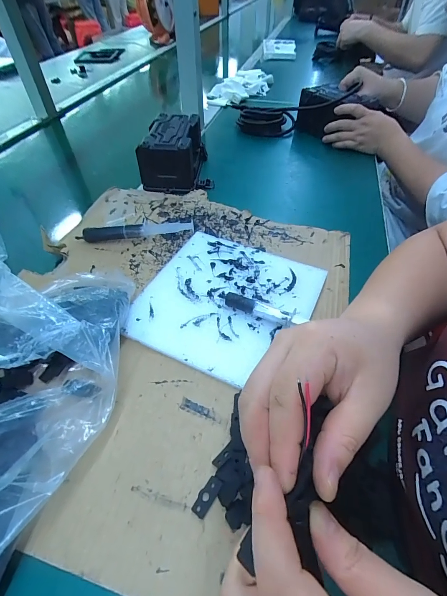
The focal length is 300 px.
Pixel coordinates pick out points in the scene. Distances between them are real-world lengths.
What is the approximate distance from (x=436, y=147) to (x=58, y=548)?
79.2cm

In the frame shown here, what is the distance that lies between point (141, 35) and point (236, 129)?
4.418ft

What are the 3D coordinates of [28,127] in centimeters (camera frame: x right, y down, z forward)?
(-49.8, -43.5, 77.1)

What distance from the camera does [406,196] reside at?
0.656 meters

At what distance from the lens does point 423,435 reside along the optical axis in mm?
204

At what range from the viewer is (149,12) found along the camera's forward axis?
132.9 cm

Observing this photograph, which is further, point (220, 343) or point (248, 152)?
point (248, 152)

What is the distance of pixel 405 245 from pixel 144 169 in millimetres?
438

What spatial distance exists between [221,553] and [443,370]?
0.206m

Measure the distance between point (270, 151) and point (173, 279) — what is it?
1.436 ft

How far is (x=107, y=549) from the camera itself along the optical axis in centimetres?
22.8

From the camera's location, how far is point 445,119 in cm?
56.2

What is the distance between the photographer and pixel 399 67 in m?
1.000

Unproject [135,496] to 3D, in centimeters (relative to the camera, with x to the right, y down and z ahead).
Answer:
(-7.3, 16.4, 24.9)

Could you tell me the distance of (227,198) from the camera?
534 millimetres

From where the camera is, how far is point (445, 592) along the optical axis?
17.4 centimetres

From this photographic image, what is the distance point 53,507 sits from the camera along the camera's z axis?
24.6 centimetres

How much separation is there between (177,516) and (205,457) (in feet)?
0.157

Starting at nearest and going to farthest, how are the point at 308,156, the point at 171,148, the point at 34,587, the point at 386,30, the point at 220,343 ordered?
the point at 34,587
the point at 220,343
the point at 171,148
the point at 308,156
the point at 386,30

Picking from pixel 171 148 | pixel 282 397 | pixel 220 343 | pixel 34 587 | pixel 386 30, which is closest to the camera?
pixel 282 397

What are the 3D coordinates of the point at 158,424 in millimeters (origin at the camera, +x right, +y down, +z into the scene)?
(-62, 120, 287)

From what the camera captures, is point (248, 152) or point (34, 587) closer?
point (34, 587)

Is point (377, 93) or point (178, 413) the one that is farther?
point (377, 93)
